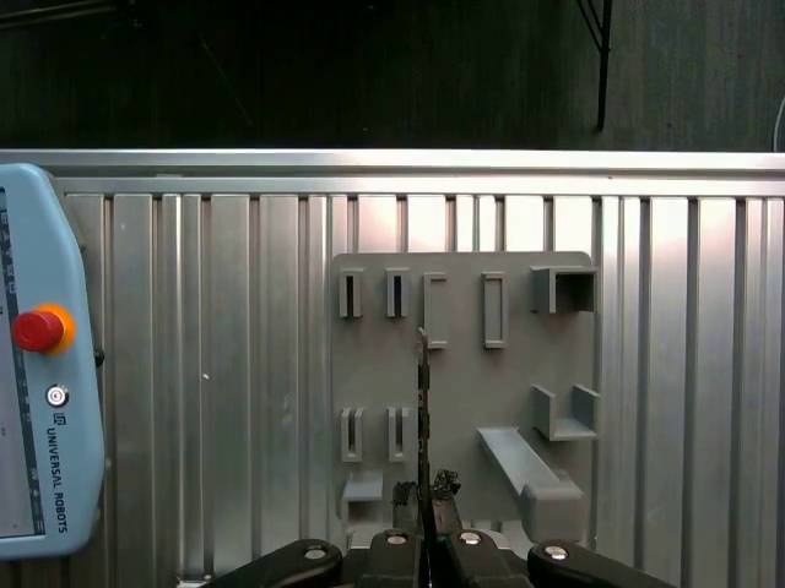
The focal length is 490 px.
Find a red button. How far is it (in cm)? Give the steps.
Location: (38, 330)
Endpoints: (38, 310), (38, 352)
Size in the image = 352 - 310 = 42 px
Physical size ~ 2.9 cm
Distance = focal length * physical size / size in the image = 490 * 2.9 / 42 = 33.8 cm
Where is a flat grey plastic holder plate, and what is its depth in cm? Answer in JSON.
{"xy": [460, 391], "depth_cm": 38.7}
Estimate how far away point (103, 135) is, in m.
1.205
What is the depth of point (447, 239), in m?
0.394
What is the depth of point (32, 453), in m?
0.362
